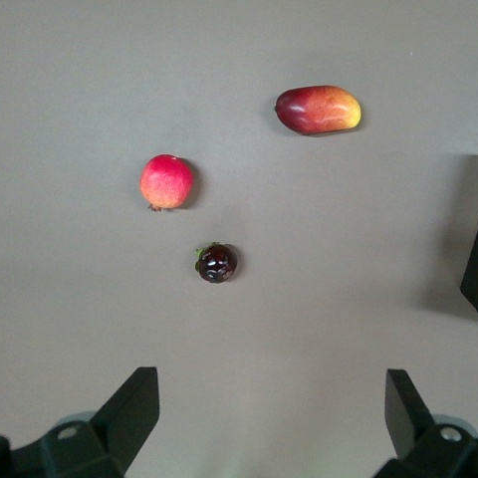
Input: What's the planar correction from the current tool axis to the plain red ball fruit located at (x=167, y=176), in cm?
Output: left 17.3 cm and up 12.3 cm
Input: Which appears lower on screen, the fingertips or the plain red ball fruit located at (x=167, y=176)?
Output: the fingertips
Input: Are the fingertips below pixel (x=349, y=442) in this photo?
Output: no
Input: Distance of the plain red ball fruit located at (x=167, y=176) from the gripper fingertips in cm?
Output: 44.9 cm
